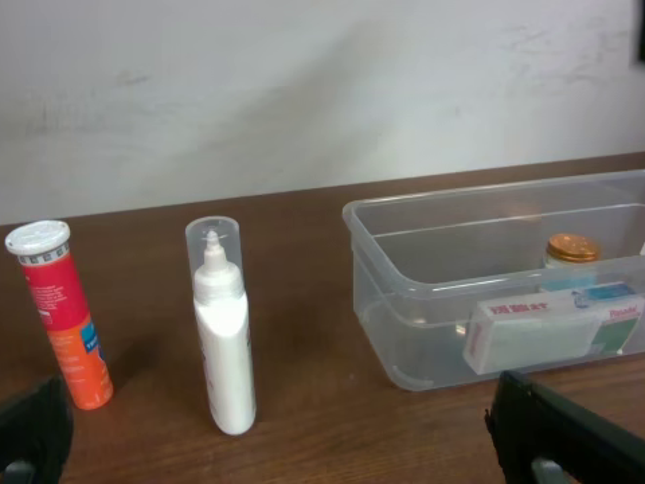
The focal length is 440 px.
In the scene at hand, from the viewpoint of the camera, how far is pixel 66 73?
49.4cm

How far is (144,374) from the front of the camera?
0.331 metres

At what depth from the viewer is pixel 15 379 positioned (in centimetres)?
32.2

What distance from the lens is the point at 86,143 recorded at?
1.759 feet

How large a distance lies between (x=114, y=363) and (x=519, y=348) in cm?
30.8

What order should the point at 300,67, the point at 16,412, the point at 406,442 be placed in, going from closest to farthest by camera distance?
the point at 16,412
the point at 406,442
the point at 300,67

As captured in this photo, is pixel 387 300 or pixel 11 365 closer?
pixel 387 300

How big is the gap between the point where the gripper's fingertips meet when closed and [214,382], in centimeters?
18.3

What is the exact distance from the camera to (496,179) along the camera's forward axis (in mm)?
698

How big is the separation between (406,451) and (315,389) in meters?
0.076

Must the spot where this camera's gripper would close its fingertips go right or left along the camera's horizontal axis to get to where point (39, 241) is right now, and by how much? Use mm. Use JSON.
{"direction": "left", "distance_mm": 152}

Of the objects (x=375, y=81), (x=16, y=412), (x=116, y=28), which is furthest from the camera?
(x=375, y=81)

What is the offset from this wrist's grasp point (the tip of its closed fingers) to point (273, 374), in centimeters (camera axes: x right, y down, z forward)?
(-2.9, 6.8, 24.0)

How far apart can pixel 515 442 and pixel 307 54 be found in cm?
55.9

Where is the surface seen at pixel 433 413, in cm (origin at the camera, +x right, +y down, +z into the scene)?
(7.6, 11.8, 30.7)

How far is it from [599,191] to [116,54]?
0.539 metres

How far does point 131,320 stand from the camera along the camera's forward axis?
0.388 m

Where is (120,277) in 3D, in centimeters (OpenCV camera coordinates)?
(-21.6, 3.8, 44.7)

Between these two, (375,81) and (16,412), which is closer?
(16,412)

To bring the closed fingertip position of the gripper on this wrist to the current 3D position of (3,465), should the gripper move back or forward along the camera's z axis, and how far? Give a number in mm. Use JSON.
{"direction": "back", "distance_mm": 26}

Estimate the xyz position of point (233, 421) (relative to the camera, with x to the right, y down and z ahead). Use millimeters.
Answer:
(-58, 116, 277)

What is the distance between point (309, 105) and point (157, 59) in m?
0.204

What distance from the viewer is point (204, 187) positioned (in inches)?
24.04

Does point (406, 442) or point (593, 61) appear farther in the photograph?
point (593, 61)

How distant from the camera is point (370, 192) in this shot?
649 millimetres

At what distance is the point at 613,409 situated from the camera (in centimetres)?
31.5

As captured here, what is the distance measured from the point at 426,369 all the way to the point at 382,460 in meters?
0.068
